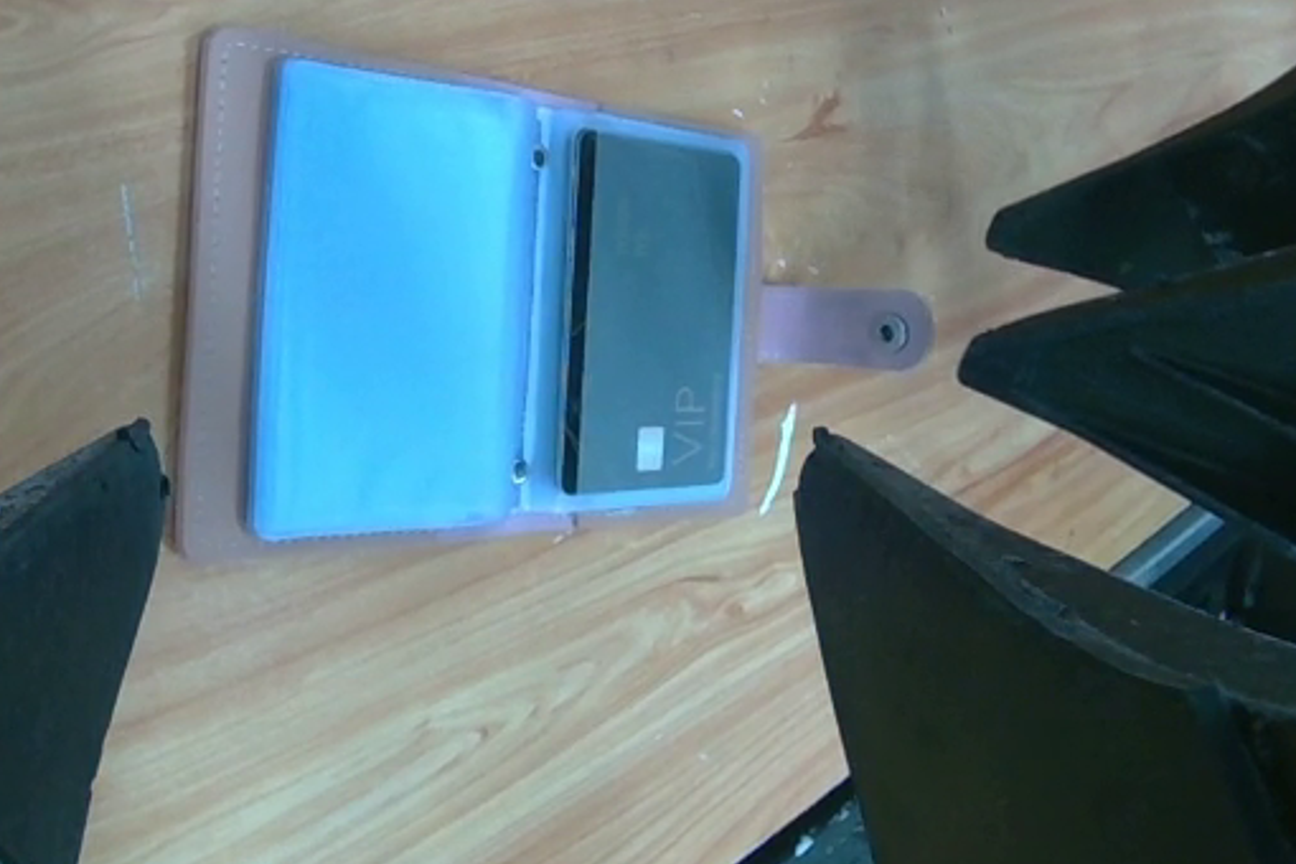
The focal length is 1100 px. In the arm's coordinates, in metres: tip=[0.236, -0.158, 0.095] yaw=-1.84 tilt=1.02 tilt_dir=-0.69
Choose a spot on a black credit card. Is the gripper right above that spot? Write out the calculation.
Black credit card: pixel (654, 235)
Going straight down, the gripper lands at: (255, 412)
Offset right in the picture ~ 0.102 m
Offset up in the picture ~ 0.041 m
Picture right, in the arm's axes = (cos(yaw), sin(yaw)) = (cos(-1.84), sin(-1.84)) = (-0.266, -0.964)
Picture up, in the arm's axes = (-sin(yaw), cos(yaw)) = (0.964, -0.266)
Move = offset right * picture right + offset up * picture up = 0.102 * (-0.266, -0.964) + 0.041 * (0.964, -0.266) = (0.012, -0.109) m
Goal = tip + move = (0.236, -0.158) + (0.012, -0.109) = (0.248, -0.267) m
Length of the move = sqrt(0.012**2 + (-0.109)**2) = 0.110 m
Lined up (within 0.02 m)? 0.110 >= 0.02, so no
